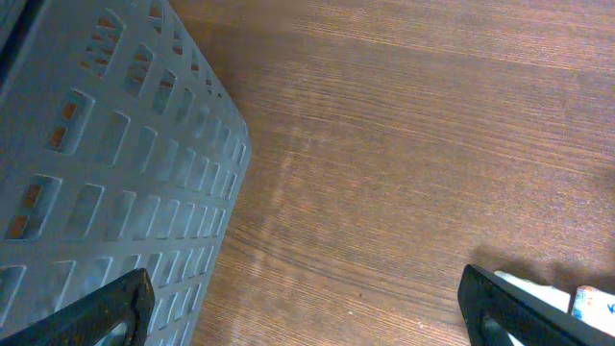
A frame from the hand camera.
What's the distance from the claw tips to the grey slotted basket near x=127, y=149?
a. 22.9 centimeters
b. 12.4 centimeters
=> b
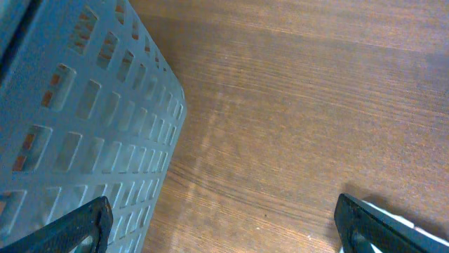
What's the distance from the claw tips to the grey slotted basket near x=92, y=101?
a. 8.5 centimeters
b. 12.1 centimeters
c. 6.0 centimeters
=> b
